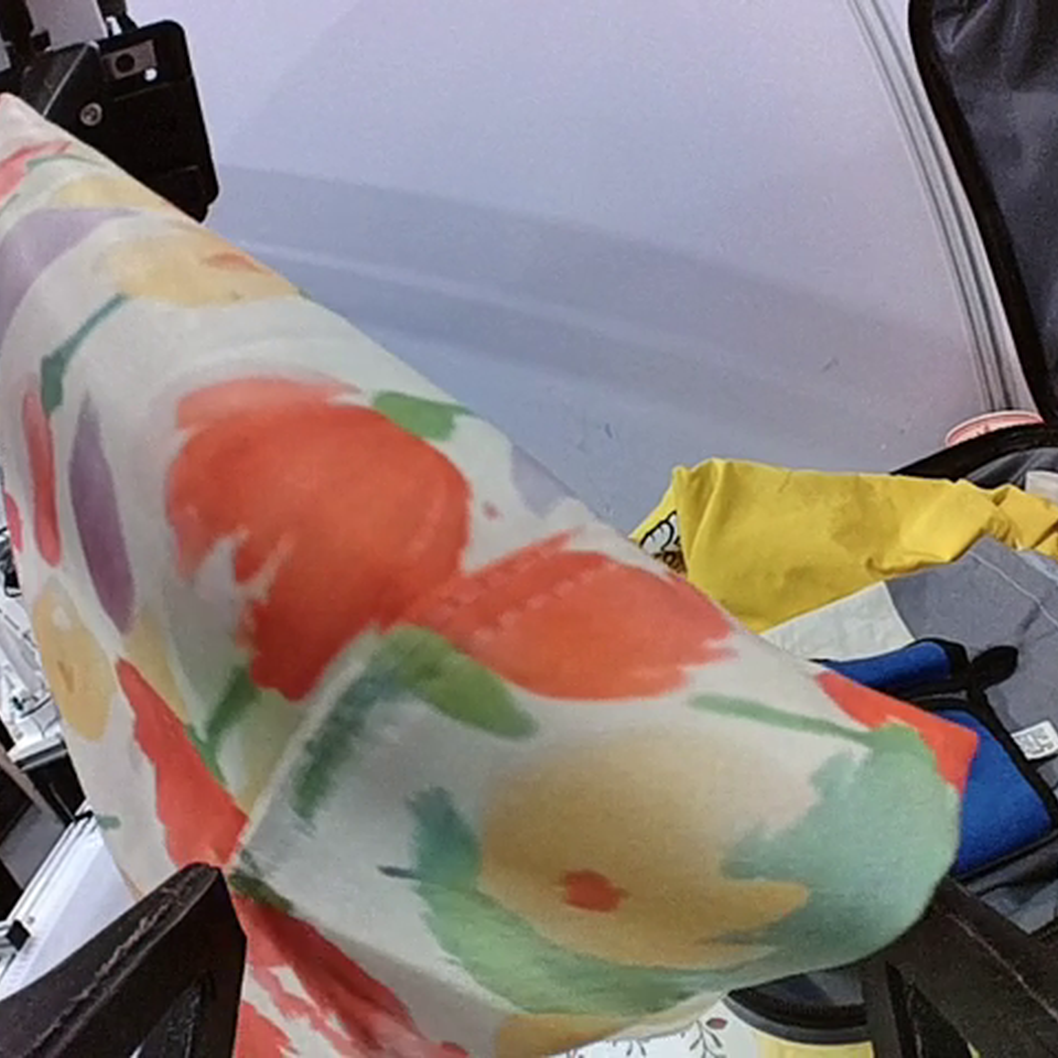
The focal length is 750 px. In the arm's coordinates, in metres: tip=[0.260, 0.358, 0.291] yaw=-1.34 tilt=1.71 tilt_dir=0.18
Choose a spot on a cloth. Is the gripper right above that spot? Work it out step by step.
Cloth: pixel (494, 662)
Where the gripper would land: (549, 910)
Error right in the picture ~ 0.013 m, ignoring height (the point only appears left of the landing spot because of the viewpoint)
Error up in the picture ~ -0.012 m, ignoring height (the point only appears above the landing spot because of the viewpoint)
Picture right, in the arm's axes = (cos(yaw), sin(yaw)) = (cos(-1.34), sin(-1.34)) = (0.229, -0.973)
Picture up, in the arm's axes = (-sin(yaw), cos(yaw)) = (0.973, 0.229)
Move = error right * picture right + error up * picture up = 0.013 * (0.229, -0.973) + (-0.012) * (0.973, 0.229) = (-0.009, -0.015) m
Goal = tip + move = (0.260, 0.358) + (-0.009, -0.015) = (0.251, 0.343) m
Distance to move = sqrt((-0.009)**2 + (-0.015)**2) = 0.017 m
Lined up (within 0.02 m)? 0.017 < 0.02, so yes
